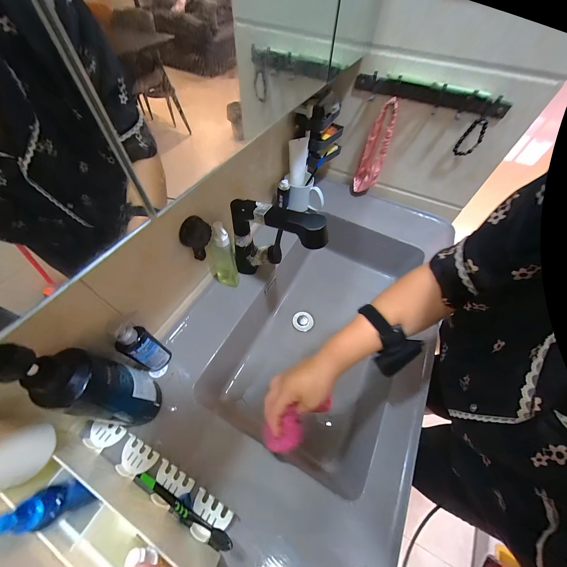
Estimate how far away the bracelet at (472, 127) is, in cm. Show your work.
Edges: (486, 118), (455, 156)
True span across the view ~ 11.2 cm
Span in pixels = sqrt((486 - 455)**2 + (156 - 118)**2) = 49 px
Focal length ~ 240 px
Distance = focal length * true span / span in pixels = 240 * 11.2 / 49 = 54.9 cm
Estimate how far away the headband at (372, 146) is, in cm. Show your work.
Edges: (394, 97), (360, 193)
True span across the view ~ 28.0 cm
Span in pixels = sqrt((394 - 360)**2 + (193 - 97)**2) = 102 px
Distance = focal length * true span / span in pixels = 240 * 28.0 / 102 = 65.9 cm
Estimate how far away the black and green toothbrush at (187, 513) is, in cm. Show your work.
Edges: (137, 475), (231, 549)
True span across the view ~ 16.5 cm
Span in pixels = sqrt((231 - 137)**2 + (549 - 475)**2) = 120 px
Distance = focal length * true span / span in pixels = 240 * 16.5 / 120 = 33.0 cm
